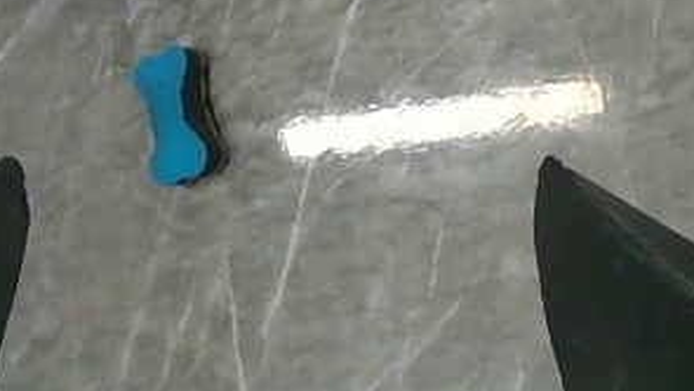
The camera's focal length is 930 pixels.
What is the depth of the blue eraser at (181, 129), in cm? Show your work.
True span: about 7.3 cm
Edge pixels: (165, 48), (192, 182)
Span in pixels = sqrt((192 - 165)^2 + (182 - 48)^2) = 137 px
Distance from the camera = focal length * true span / span in pixels = 930 * 7.3 / 137 = 49.6 cm
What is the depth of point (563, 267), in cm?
13.1
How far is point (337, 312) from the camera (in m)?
0.44
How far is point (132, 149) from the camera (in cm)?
52.3
